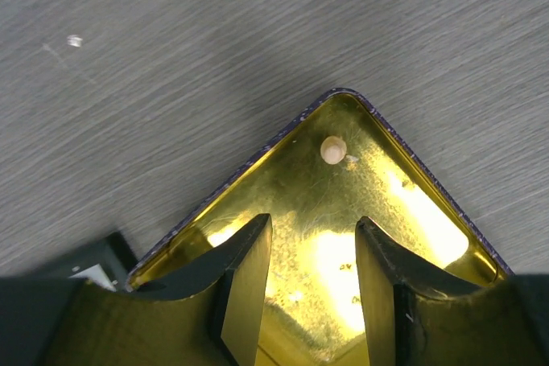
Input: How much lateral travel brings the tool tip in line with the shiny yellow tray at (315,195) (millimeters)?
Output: 2 mm right
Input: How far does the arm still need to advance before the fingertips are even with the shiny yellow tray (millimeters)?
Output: 58 mm
